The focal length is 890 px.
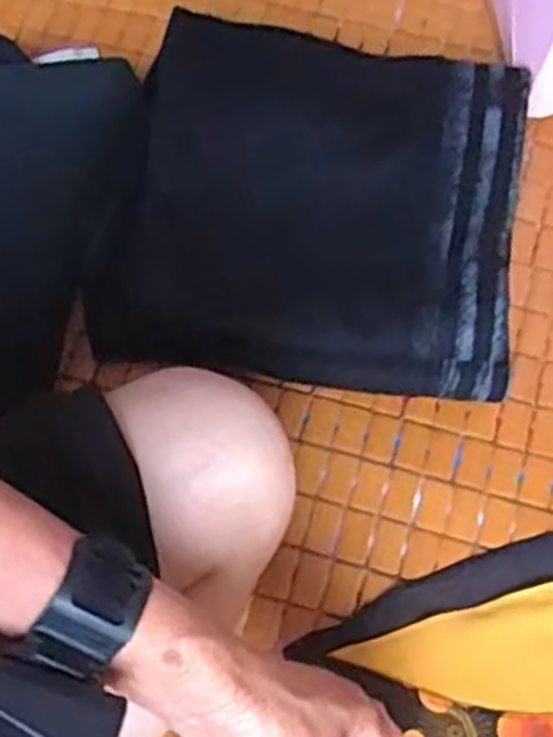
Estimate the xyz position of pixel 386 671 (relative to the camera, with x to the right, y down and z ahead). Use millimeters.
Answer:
(64, 176, 506)

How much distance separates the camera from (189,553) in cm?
41.9

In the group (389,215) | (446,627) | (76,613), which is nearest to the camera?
(76,613)

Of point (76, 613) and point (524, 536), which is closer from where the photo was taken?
point (76, 613)

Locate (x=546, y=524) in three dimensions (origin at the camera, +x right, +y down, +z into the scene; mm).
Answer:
(166, 98, 564)

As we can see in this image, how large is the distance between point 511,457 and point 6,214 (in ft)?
1.19

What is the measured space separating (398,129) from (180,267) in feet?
0.58

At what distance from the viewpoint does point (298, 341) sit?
1.852 ft

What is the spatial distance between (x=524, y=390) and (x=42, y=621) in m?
0.38

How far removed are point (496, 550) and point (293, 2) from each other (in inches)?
17.96

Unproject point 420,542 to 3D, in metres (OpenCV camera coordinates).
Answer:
(0.088, 0.109, 0.554)

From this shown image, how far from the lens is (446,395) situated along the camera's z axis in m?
0.58

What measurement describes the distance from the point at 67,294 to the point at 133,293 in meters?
0.04

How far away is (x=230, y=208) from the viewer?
602 millimetres

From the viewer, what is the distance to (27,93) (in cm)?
63.9

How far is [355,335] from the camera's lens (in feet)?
1.84

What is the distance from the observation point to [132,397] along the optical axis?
44.5 centimetres

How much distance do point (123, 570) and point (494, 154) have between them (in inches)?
15.57

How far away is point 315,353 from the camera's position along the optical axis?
56.9 cm

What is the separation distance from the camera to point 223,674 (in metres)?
0.35

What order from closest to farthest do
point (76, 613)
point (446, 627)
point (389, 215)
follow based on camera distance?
point (76, 613) → point (446, 627) → point (389, 215)
